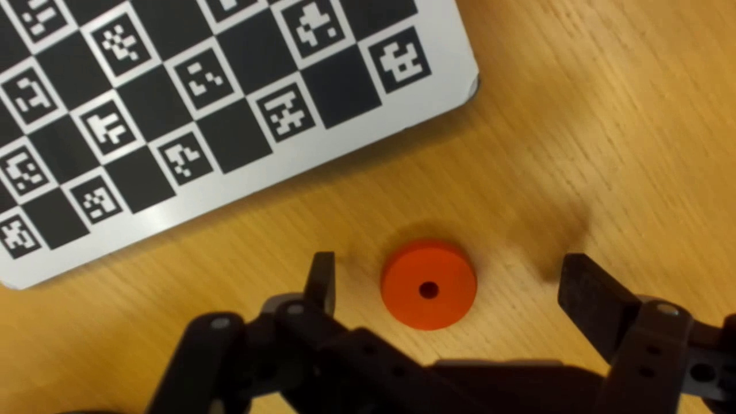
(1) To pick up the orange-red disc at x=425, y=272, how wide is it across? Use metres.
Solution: About 0.036 meters, judging by the image.
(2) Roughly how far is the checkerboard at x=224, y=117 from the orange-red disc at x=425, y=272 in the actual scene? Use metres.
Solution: It comes to 0.090 meters.
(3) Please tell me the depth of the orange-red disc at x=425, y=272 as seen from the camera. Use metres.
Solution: Maybe 0.159 meters.
